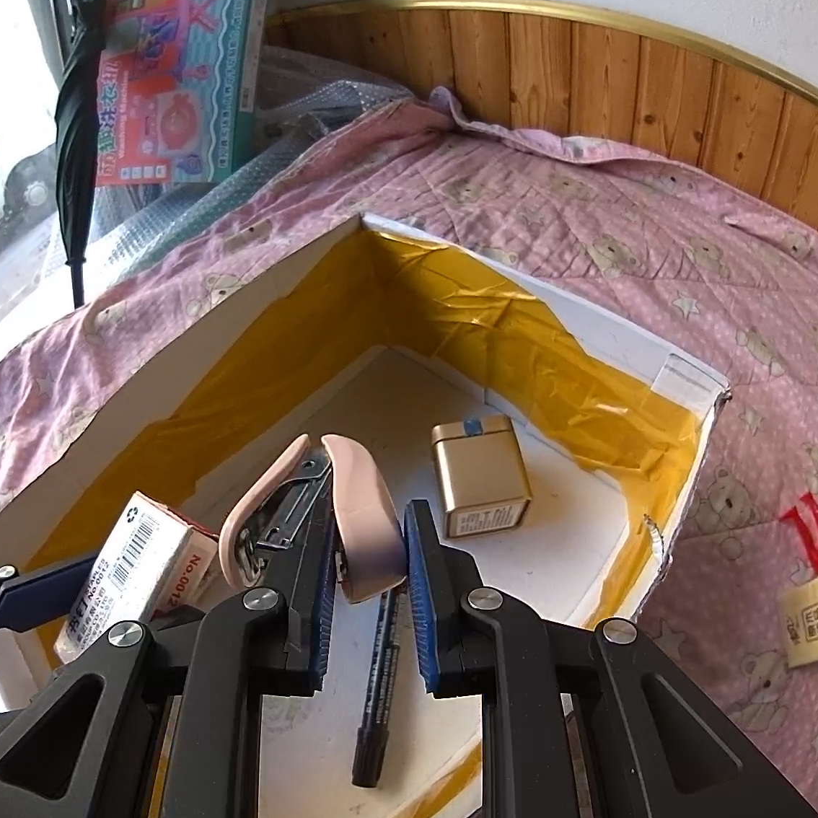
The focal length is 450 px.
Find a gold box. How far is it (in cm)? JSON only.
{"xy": [481, 475], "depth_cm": 21.9}
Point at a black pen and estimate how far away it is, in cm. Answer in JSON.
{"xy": [385, 653], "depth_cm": 20.8}
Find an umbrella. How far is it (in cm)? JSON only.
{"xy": [76, 120], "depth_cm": 43.1}
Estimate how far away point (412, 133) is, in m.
0.523
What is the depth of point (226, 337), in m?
0.231
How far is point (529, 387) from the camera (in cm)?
25.2
